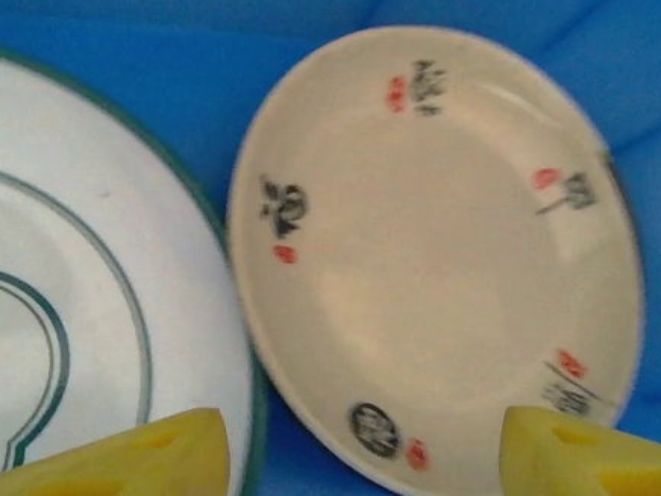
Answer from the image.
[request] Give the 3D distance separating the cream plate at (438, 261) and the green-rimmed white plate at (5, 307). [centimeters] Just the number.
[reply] 13.1
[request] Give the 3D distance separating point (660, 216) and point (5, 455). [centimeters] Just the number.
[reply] 21.9
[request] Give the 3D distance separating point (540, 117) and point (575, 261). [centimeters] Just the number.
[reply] 5.6
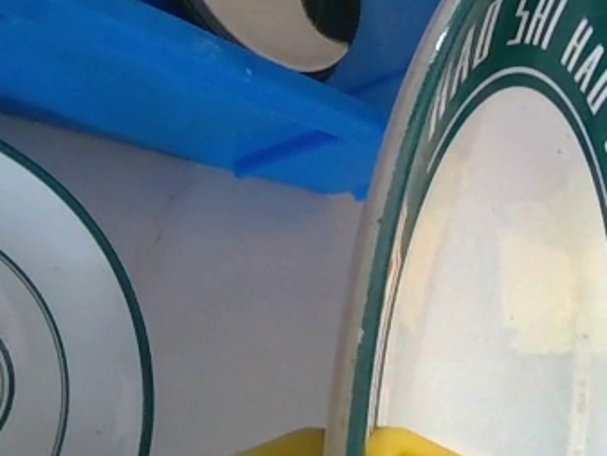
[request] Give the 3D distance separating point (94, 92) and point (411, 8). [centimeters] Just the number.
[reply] 22.0
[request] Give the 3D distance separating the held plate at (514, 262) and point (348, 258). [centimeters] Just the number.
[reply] 25.8
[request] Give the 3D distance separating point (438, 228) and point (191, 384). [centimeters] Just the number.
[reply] 20.1
